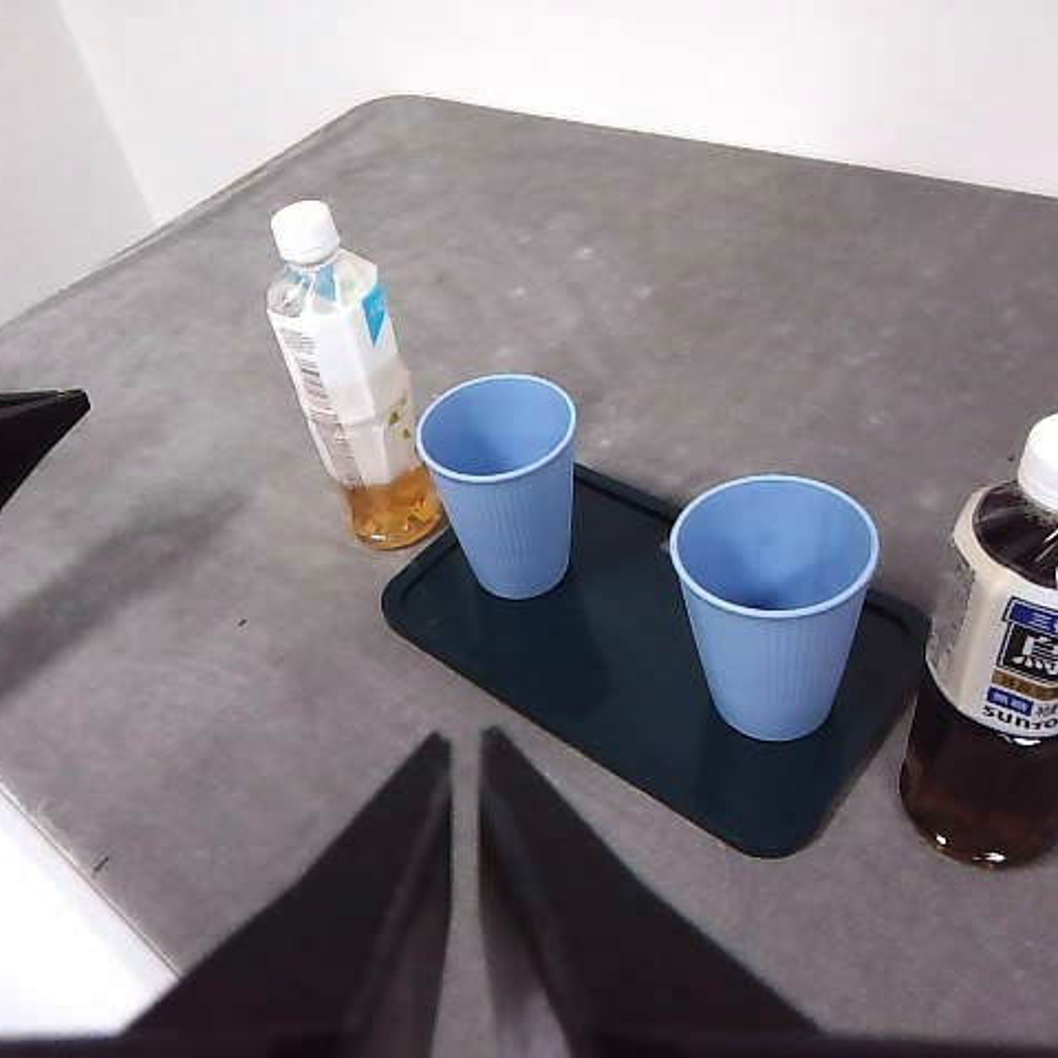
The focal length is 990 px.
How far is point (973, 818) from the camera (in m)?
0.399
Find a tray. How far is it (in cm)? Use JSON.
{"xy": [591, 660], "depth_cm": 52.1}
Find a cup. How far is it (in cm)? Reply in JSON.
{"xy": [774, 552], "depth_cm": 46.5}
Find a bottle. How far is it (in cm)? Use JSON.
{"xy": [1039, 616], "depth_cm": 31.3}
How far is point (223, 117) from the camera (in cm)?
132.4
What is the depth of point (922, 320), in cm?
66.7
